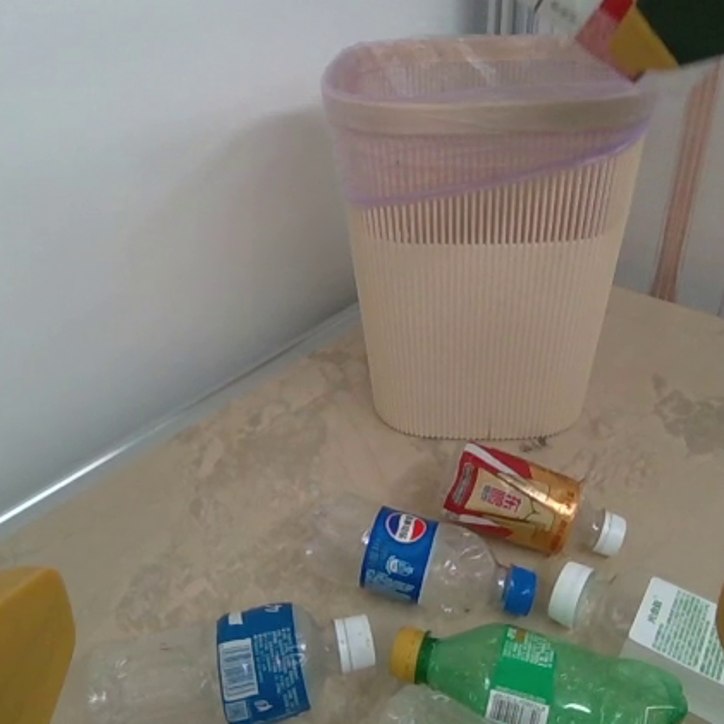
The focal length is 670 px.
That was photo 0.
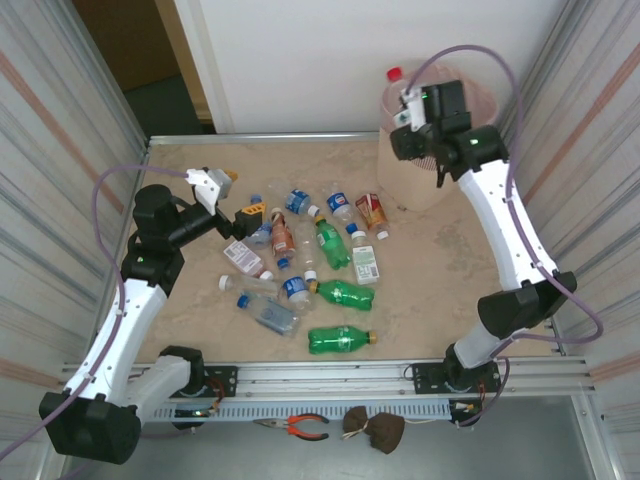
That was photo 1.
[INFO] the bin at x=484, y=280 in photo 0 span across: 0.20 meters
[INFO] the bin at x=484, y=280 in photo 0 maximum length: 0.36 meters
